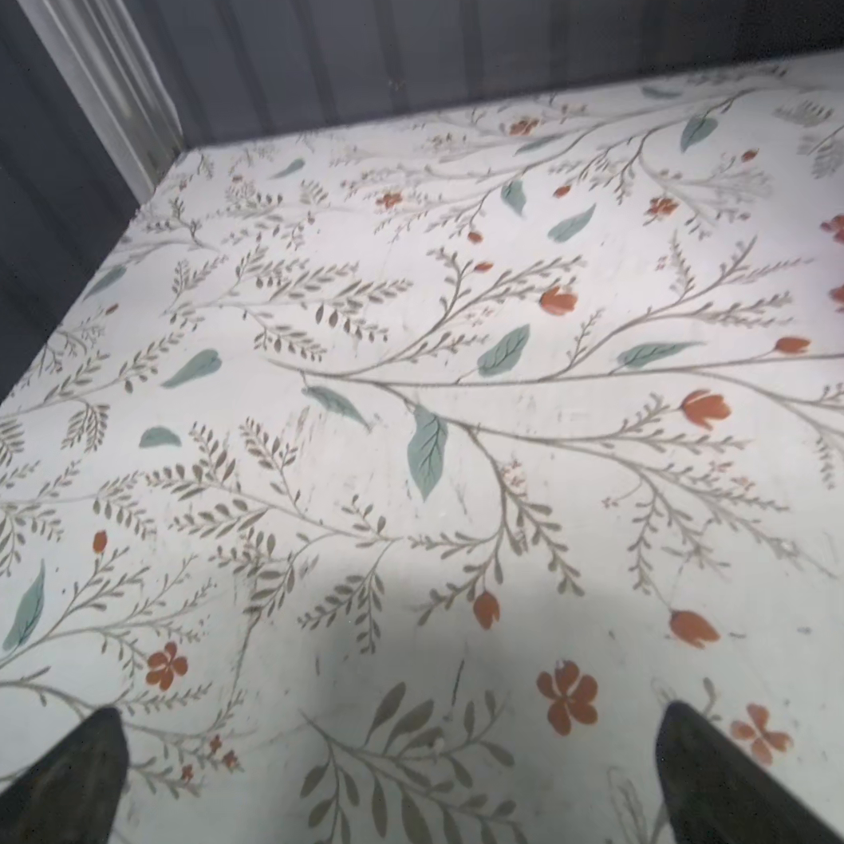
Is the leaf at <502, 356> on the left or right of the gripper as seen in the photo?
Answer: right
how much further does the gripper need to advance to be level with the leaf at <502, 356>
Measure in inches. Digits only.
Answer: 5.9
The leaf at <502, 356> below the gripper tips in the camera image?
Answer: no
